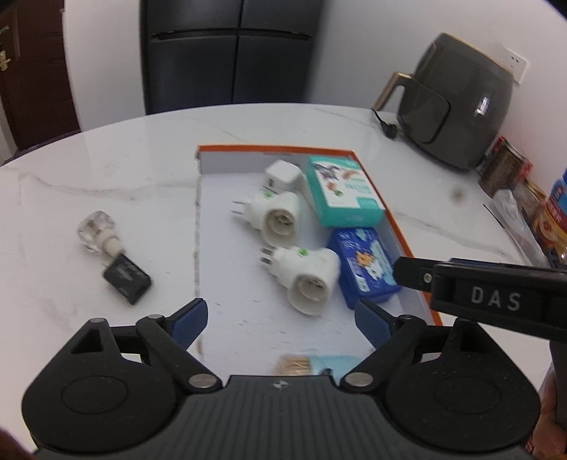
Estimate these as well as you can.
[request] Looking at this photo, what's the depth of pixel (330, 66), in millimetres?
[reply] roughly 1120 mm
[request] I wonder if pixel (151, 61) is further away from the camera than pixel (227, 150). Write 1 for yes and 0 for no.
[reply] 1
[request] Which of pixel (365, 269) and pixel (274, 104) is the camera farther from?
[reply] pixel (274, 104)
[request] How far from pixel (151, 61) is pixel (252, 32), in millimetres?
[reply] roughly 485 mm
[request] Is pixel (252, 32) or pixel (447, 234) the nearer one?
[reply] pixel (447, 234)
